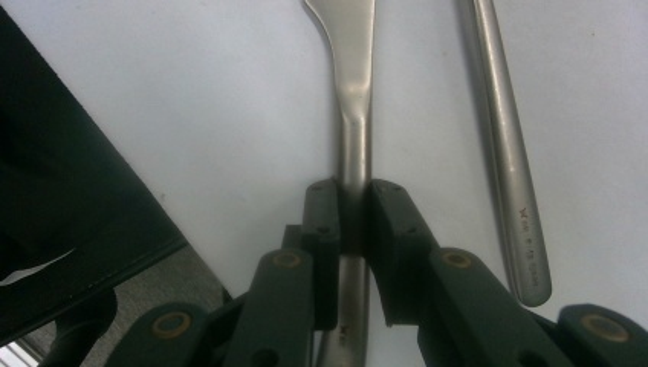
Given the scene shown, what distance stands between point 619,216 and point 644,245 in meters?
0.016

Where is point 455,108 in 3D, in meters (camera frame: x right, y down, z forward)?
(0.042, -0.024, 0.106)

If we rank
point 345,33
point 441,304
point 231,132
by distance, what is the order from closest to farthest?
point 441,304
point 345,33
point 231,132

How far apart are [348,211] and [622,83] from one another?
0.101 m

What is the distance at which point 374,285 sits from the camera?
0.095m

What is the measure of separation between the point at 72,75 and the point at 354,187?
8.9cm

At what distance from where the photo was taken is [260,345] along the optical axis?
48 millimetres

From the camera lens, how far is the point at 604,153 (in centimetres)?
11.2

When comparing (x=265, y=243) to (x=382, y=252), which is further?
(x=265, y=243)

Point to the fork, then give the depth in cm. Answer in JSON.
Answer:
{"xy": [508, 153], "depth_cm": 11.0}

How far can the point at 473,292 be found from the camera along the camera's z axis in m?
0.058

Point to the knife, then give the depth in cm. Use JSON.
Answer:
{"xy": [352, 92], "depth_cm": 9.3}

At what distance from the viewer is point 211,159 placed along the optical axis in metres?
0.105

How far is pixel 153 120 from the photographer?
0.102 m

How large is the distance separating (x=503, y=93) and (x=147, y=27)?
0.362 ft

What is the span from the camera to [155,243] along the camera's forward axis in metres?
0.233

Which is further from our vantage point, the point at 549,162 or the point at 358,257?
the point at 549,162

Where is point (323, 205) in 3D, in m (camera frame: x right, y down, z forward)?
(0.000, 0.005, 0.081)

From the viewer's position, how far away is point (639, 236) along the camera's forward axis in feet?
0.393
